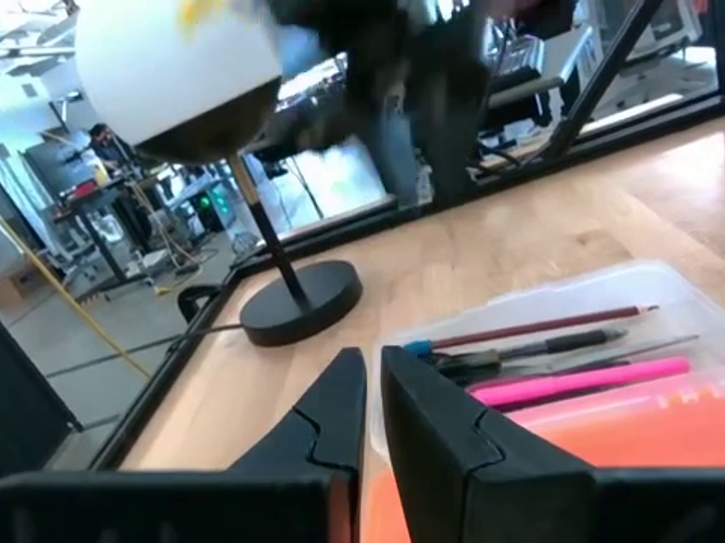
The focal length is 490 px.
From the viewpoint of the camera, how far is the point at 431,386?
8.4cm

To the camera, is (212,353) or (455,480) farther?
(212,353)

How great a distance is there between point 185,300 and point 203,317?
0.339ft

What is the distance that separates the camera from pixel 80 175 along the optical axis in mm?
3855

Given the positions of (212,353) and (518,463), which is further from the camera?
(212,353)

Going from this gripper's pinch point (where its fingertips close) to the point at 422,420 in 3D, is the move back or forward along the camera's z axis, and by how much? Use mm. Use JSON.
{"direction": "back", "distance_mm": 33}

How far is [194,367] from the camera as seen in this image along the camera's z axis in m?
0.570

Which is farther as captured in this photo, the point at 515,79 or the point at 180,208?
the point at 180,208

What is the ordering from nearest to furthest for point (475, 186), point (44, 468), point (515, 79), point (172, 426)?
point (172, 426)
point (475, 186)
point (515, 79)
point (44, 468)

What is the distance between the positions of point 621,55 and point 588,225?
26.4 centimetres

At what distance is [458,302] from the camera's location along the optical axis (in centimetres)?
48.3

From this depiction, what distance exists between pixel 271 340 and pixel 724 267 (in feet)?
1.347

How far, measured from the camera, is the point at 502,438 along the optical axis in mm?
67

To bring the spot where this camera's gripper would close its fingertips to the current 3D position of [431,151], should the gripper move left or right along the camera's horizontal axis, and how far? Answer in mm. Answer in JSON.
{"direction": "right", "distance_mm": 36}

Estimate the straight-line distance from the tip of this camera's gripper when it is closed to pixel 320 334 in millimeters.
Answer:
423

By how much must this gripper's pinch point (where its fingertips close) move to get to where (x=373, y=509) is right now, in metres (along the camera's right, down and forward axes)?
(0.005, 0.118, 0.173)

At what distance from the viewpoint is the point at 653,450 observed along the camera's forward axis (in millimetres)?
266

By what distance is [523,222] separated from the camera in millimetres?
585

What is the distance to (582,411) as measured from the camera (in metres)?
0.305

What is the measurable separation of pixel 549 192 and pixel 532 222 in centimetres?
8.6

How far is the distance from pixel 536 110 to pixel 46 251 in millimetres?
4382

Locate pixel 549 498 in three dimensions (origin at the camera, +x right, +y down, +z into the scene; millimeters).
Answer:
(16, 20, 43)

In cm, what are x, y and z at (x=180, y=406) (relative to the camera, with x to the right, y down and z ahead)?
(-19.2, 14.2, 49.7)

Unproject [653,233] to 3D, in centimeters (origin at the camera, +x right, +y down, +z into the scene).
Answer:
(26.3, -3.5, 46.5)

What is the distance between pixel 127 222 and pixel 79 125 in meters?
0.878

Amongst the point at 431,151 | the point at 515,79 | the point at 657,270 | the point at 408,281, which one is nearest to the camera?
the point at 431,151

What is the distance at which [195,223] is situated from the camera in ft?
14.663
